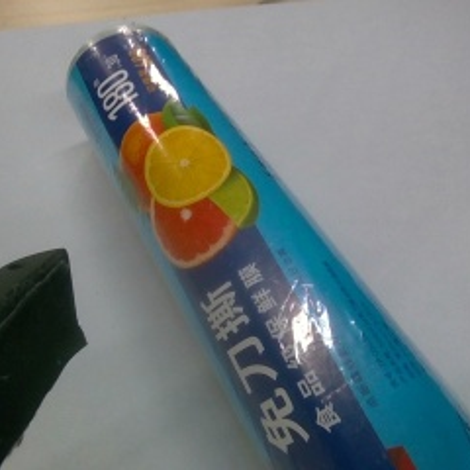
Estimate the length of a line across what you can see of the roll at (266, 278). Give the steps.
True span ≈ 5.0 cm
Edge pixels: (199, 332), (320, 236)
Span in the image = √((320 - 199)² + (332 - 236)²) = 154 px
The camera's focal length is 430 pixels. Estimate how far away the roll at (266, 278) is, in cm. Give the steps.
Distance from the camera = focal length · true span / span in the image = 430 · 5.0 / 154 = 14.0 cm
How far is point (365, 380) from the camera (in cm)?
11.1
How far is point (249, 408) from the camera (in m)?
0.122
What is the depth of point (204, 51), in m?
0.284
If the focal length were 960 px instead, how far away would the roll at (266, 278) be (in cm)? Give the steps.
Distance from the camera = focal length · true span / span in the image = 960 · 5.0 / 154 = 31.2 cm
